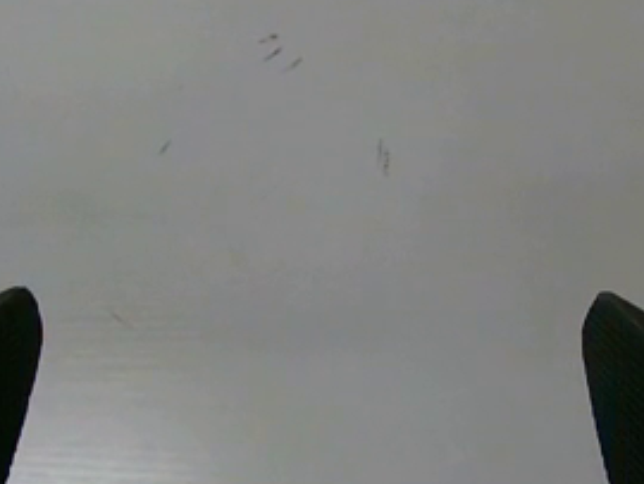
Distance from camera to the point at 127,456: does it exceed 60 centimeters? Write 1 for yes and 0 for no.
0
What's the depth to the point at 203,265? In cm, please.
Around 47.7 centimeters.
Find the depth of the point at 277,265. In cm, please.
Around 47.6 centimeters.
Straight-line distance, the point at 492,292 to the point at 127,456? In cm, please.
~19.2 centimeters
